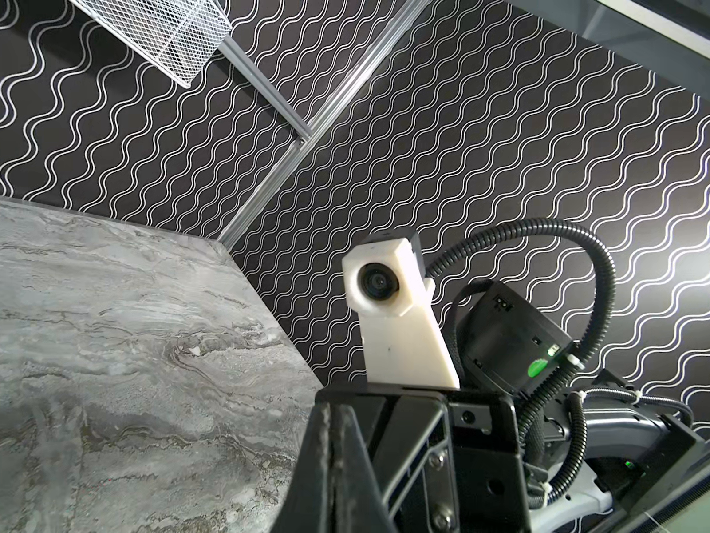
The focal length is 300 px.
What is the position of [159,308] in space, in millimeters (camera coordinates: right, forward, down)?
(-344, 503, 68)

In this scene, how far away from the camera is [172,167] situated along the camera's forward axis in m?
0.621

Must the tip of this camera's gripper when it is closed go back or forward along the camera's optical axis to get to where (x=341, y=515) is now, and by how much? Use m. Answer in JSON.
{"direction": "back", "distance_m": 0.037}

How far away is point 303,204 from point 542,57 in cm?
64.0

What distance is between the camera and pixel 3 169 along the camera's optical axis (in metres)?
0.414

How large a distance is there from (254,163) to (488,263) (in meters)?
0.629

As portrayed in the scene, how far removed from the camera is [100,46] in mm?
404

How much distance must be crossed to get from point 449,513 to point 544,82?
0.775 m

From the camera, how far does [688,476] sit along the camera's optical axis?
334mm

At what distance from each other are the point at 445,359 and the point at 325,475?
0.102m

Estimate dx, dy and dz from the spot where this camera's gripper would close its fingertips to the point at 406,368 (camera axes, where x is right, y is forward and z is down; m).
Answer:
(0.033, 0.063, 0.003)

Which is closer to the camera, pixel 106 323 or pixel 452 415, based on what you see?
pixel 452 415

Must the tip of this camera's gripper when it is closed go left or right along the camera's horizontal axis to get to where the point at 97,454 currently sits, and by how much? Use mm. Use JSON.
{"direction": "left", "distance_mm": 264}

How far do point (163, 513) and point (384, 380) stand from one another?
32.9 cm

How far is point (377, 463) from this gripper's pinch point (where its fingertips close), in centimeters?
3.5

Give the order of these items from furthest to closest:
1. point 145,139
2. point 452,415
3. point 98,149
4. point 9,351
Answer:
point 145,139 → point 98,149 → point 9,351 → point 452,415

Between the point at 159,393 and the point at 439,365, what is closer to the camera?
the point at 439,365

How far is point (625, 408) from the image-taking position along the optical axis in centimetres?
33.8

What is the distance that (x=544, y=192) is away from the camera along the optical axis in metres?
0.635

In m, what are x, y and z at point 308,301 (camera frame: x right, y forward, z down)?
(-0.133, 0.823, 0.088)

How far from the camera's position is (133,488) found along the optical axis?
0.312m

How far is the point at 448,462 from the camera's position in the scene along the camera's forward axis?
0.132m

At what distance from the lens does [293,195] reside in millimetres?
861

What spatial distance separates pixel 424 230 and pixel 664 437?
48.0 cm

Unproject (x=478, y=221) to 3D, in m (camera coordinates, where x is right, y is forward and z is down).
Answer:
(0.272, 0.681, -0.096)

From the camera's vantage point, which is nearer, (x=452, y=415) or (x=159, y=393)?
(x=452, y=415)

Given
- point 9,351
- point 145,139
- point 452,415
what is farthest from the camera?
point 145,139
